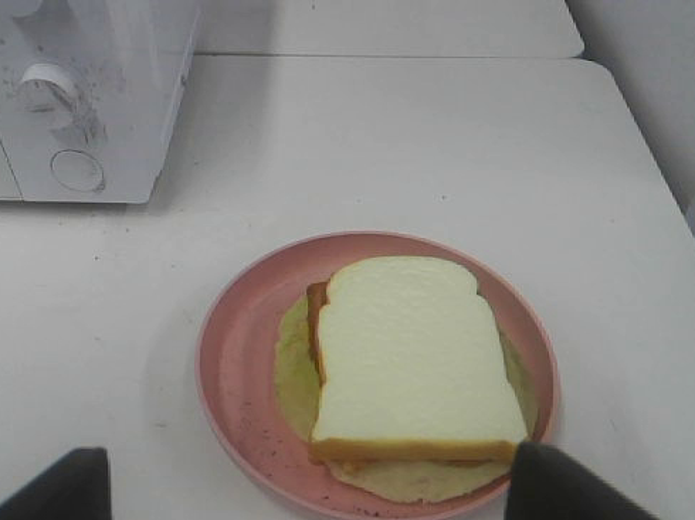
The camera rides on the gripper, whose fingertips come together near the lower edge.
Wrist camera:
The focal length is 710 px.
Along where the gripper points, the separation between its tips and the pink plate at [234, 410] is 10.5 inches.
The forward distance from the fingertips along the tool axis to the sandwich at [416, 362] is 9.8 inches.
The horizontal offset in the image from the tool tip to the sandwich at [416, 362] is 2.5 inches to the right.
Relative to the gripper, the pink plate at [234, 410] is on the left.
